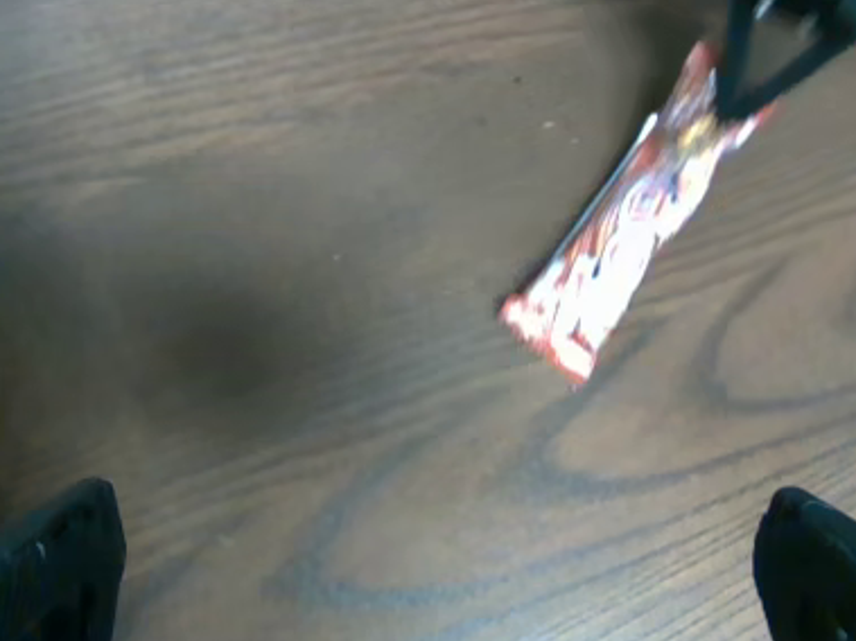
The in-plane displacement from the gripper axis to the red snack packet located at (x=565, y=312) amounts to 6.1 centimeters right and 10.9 centimeters down.
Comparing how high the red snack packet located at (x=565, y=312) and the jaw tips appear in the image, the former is higher.
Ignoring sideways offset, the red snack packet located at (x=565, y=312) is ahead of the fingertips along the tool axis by 24.7 centimeters.
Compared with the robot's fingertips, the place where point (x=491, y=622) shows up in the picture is lower.
